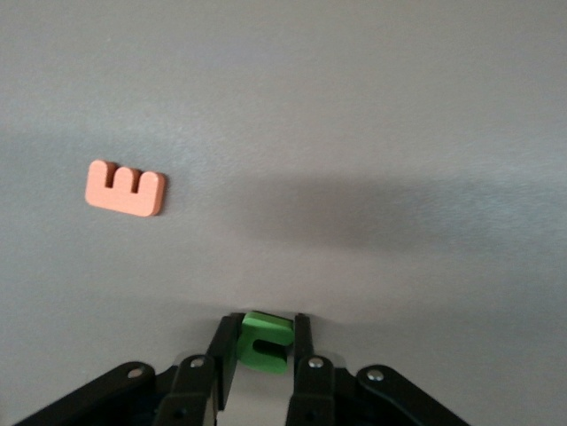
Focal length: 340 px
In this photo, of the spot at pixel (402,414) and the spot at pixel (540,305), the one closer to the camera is the spot at pixel (402,414).
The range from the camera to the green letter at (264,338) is six inches.
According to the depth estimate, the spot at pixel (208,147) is six inches from the camera.
